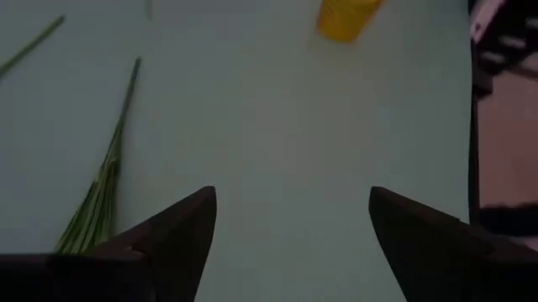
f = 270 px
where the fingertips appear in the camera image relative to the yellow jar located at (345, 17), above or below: Below
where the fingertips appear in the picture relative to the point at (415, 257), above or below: Above
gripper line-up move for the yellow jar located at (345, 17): Right: 79 mm and up: 99 mm
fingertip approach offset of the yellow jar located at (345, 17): 268 mm
